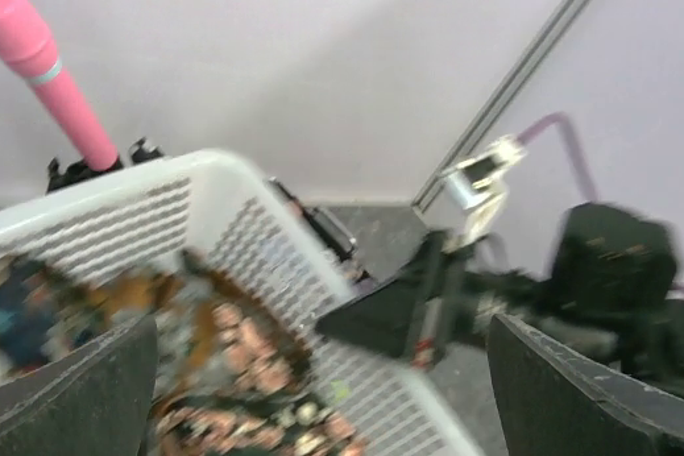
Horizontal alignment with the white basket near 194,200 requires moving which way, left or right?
left
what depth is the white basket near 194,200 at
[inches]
18.6
